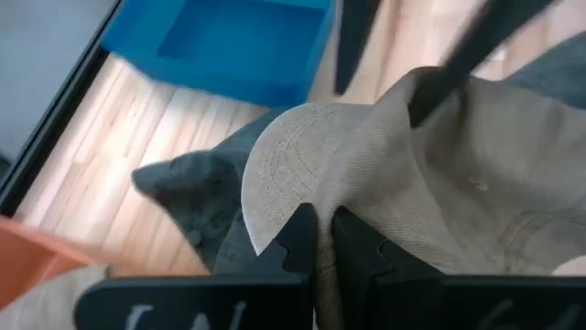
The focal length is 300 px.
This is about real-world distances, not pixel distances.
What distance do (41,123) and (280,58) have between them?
32.3 centimetres

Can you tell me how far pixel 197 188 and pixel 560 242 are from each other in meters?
0.28

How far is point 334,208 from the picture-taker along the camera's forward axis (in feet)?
0.33

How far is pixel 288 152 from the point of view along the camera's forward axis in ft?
0.47

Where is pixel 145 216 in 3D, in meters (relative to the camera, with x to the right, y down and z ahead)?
(-0.172, 0.056, 0.337)

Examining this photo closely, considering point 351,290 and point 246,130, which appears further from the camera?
point 246,130

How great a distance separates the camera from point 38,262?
1.029 ft

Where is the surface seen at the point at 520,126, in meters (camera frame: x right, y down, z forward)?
(0.097, -0.018, 0.127)

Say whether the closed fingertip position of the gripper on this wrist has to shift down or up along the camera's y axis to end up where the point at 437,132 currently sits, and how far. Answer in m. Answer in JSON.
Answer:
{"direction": "up", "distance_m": 0.035}

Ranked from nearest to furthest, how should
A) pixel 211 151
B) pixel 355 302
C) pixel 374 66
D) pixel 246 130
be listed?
1. pixel 355 302
2. pixel 211 151
3. pixel 246 130
4. pixel 374 66

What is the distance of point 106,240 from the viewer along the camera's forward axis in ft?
1.09

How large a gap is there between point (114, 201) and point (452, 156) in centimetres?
35.9

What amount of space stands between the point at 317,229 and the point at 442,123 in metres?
0.09

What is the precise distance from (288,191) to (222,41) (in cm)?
35.7

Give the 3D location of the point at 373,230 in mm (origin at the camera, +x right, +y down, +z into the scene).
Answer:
(21, 17, 82)

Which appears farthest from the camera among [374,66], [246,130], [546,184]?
[374,66]

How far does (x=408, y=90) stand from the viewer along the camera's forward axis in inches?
4.78

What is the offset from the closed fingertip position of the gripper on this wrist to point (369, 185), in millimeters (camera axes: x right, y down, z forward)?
(17, -13, -1)

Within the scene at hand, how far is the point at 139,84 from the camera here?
1.330 feet

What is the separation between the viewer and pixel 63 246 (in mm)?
211

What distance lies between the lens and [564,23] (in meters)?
0.36

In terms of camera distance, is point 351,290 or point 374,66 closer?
point 351,290

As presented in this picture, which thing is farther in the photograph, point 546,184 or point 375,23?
point 375,23

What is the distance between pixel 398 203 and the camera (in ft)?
0.37

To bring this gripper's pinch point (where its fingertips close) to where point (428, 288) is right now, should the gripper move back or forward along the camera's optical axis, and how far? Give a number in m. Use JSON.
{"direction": "back", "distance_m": 0.070}

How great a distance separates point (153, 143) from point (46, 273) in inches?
7.09

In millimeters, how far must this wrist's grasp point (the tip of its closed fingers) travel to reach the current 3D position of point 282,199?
29
